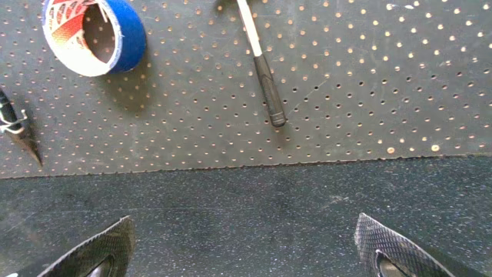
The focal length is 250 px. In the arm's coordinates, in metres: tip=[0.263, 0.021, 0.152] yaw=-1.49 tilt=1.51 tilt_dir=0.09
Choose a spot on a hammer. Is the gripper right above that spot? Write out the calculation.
Hammer: at (274, 103)
Where the gripper would land: below the picture
Error right in the picture ~ 0.023 m
Error up in the picture ~ 0.225 m
Picture right, in the arm's axes = (cos(yaw), sin(yaw)) = (cos(-1.49), sin(-1.49)) = (0.081, -0.997)
Picture up, in the arm's axes = (-sin(yaw), cos(yaw)) = (0.997, 0.081)
Move = error right * picture right + error up * picture up = 0.023 * (0.081, -0.997) + 0.225 * (0.997, 0.081) = (0.226, -0.005) m
Goal = tip + move = (0.263, 0.021) + (0.226, -0.005) = (0.489, 0.016) m
Length of the move = sqrt(0.226**2 + (-0.005)**2) = 0.226 m
Lined up (within 0.02 m)? 0.226 >= 0.02, so no
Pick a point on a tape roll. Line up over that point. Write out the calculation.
Tape roll: at (64, 11)
Where the gripper would land: below the picture
Error right in the picture ~ -0.205 m
Error up in the picture ~ 0.252 m
Picture right, in the arm's axes = (cos(yaw), sin(yaw)) = (cos(-1.49), sin(-1.49)) = (0.081, -0.997)
Picture up, in the arm's axes = (-sin(yaw), cos(yaw)) = (0.997, 0.081)
Move = error right * picture right + error up * picture up = -0.205 * (0.081, -0.997) + 0.252 * (0.997, 0.081) = (0.235, 0.225) m
Goal = tip + move = (0.263, 0.021) + (0.235, 0.225) = (0.498, 0.246) m
Length of the move = sqrt(0.235**2 + 0.225**2) = 0.325 m
Already lined up (within 0.02 m)? 0.325 >= 0.02, so no
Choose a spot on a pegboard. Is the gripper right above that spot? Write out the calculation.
Pegboard: at (381, 65)
Where the gripper would land: below the picture
Error right in the picture ~ 0.146 m
Error up in the picture ~ 0.216 m
Picture right, in the arm's axes = (cos(yaw), sin(yaw)) = (cos(-1.49), sin(-1.49)) = (0.081, -0.997)
Picture up, in the arm's axes = (-sin(yaw), cos(yaw)) = (0.997, 0.081)
Move = error right * picture right + error up * picture up = 0.146 * (0.081, -0.997) + 0.216 * (0.997, 0.081) = (0.227, -0.128) m
Goal = tip + move = (0.263, 0.021) + (0.227, -0.128) = (0.490, -0.107) m
Length of the move = sqrt(0.227**2 + (-0.128)**2) = 0.261 m
Lined up (within 0.02 m)? 0.261 >= 0.02, so no
